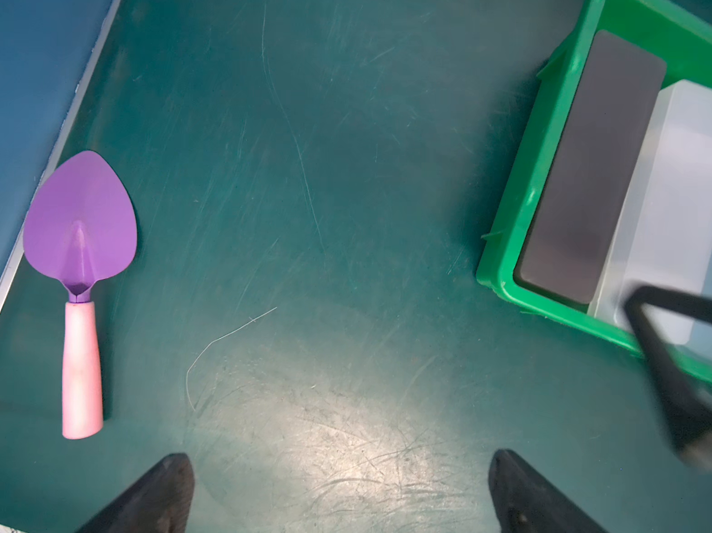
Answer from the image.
How far are the gripper fingertips from the pink handle at 82,374? Report lengths in cm.
=> 23.7 centimetres.
